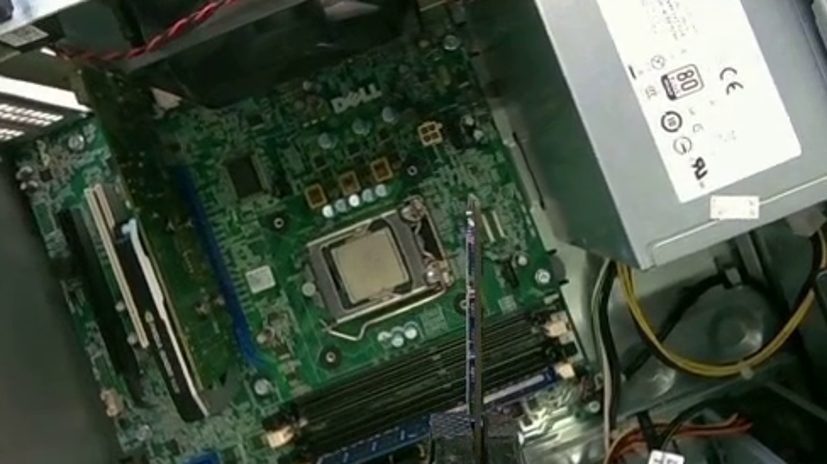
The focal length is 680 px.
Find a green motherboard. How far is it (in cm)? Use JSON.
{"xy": [258, 254], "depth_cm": 35.1}
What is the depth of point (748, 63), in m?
0.212
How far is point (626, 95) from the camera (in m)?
0.212
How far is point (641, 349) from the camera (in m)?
0.359
